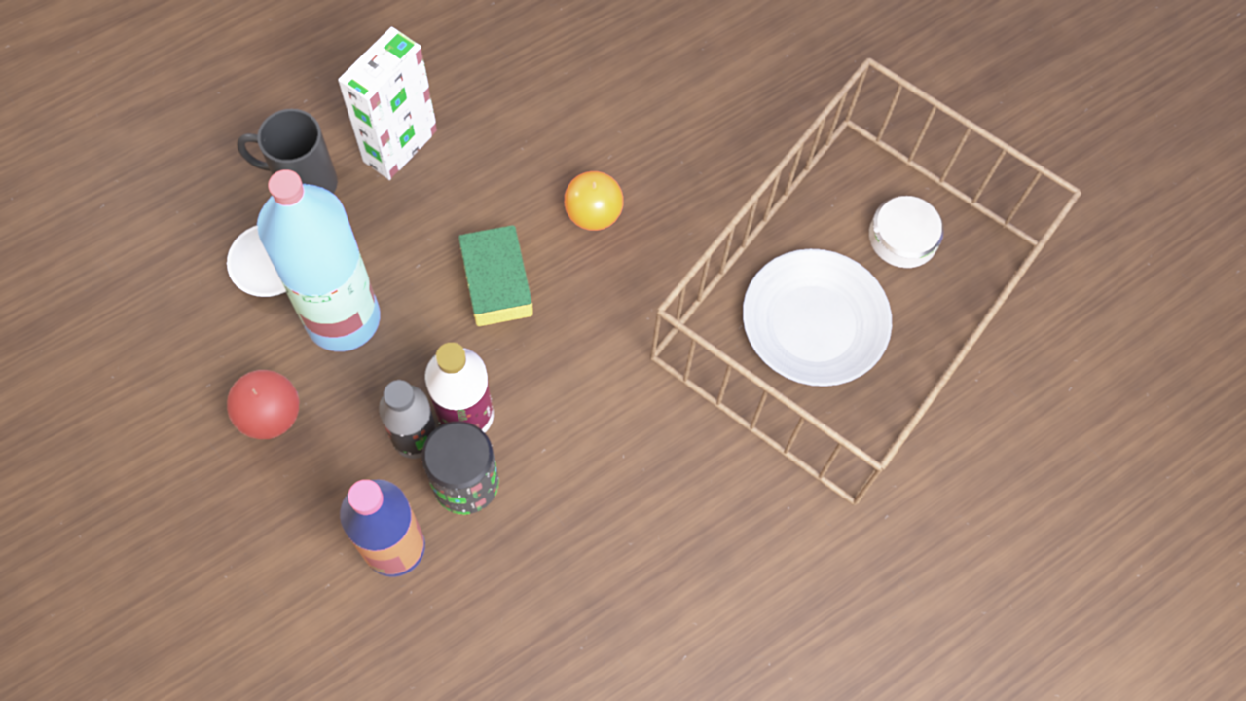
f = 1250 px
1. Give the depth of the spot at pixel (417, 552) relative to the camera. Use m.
1.33 meters
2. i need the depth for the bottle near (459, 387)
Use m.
1.29 meters
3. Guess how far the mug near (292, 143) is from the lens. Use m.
1.51 meters
